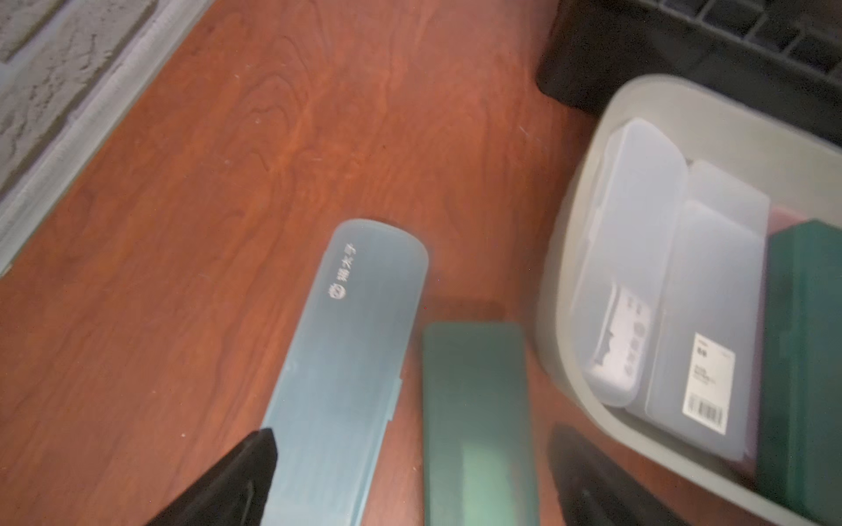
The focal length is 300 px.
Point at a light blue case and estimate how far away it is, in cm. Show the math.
Pixel: (334, 397)
Opposite edges: (284, 363), (397, 397)
Size in the image = √((397 - 284)² + (397 - 363)²) = 118 px
Real size ≈ 7.7 cm
Depth = focal length × real size / size in the image = 300 × 7.7 / 118 = 19.6 cm
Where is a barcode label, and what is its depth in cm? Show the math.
Pixel: (706, 395)
Opposite edges: (703, 425), (716, 343)
Size in the image = √((716 - 703)² + (425 - 343)²) = 83 px
Real size ≈ 5.6 cm
Depth = focal length × real size / size in the image = 300 × 5.6 / 83 = 20.2 cm
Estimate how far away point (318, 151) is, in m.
0.252
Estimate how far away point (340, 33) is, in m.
0.285
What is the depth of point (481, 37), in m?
0.302
